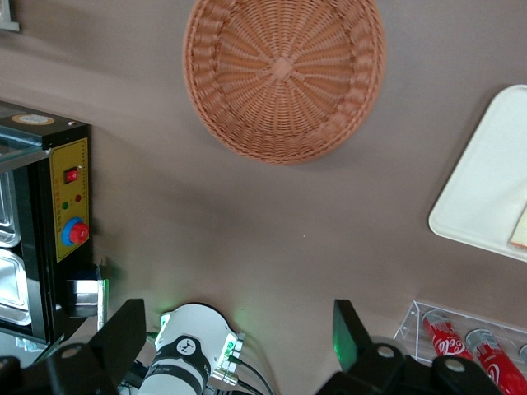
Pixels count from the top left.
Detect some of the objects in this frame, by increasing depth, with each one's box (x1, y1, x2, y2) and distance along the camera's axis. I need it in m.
round wicker basket: [184, 0, 385, 164]; 0.510 m
white tray: [429, 85, 527, 262]; 0.545 m
red soda can: [422, 309, 473, 360]; 0.575 m
silver metal tray: [0, 172, 21, 248]; 0.597 m
red soda can: [466, 329, 527, 395]; 0.618 m
silver metal tray: [0, 249, 31, 325]; 0.674 m
clear plastic bin: [394, 300, 527, 379]; 0.675 m

